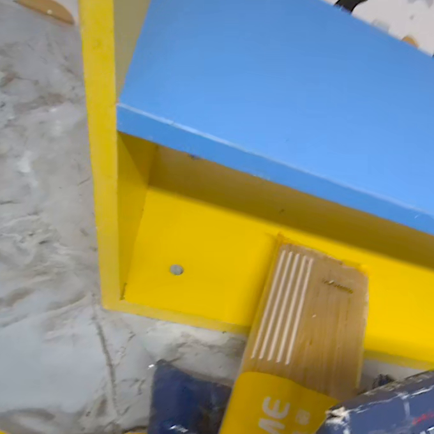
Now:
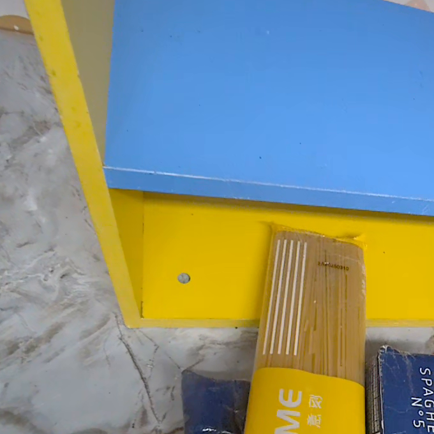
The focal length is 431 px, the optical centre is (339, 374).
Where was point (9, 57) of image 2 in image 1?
[36, 32]
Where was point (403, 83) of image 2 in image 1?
[433, 117]
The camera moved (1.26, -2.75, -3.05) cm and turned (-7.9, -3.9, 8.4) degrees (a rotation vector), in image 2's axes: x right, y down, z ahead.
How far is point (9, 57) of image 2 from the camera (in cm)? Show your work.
Same point in image 1: (36, 32)
Lens distortion: small, but non-square pixels can throw off triangulation
Depth by eye: about 40.4 cm
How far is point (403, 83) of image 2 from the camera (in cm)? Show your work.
Same point in image 1: (433, 117)
Lens distortion: small, but non-square pixels can throw off triangulation
Depth by eye: about 30.4 cm
